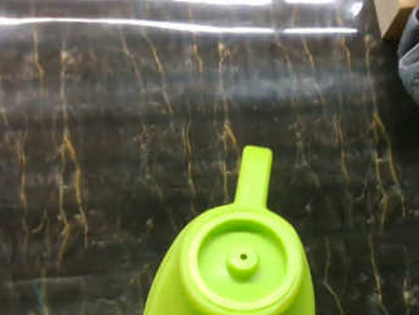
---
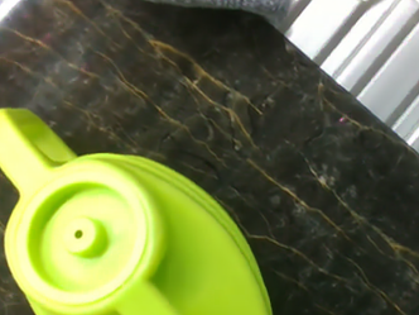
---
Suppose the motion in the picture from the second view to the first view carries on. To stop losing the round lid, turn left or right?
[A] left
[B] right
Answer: B
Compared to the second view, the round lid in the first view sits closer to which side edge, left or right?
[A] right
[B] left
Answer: A
